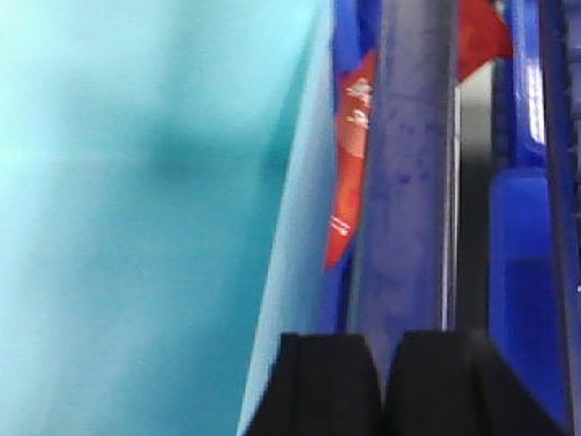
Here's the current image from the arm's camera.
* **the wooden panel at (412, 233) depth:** no wooden panel in view
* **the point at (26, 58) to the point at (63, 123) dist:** 4cm
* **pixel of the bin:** (71, 265)
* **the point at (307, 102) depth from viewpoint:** 27cm
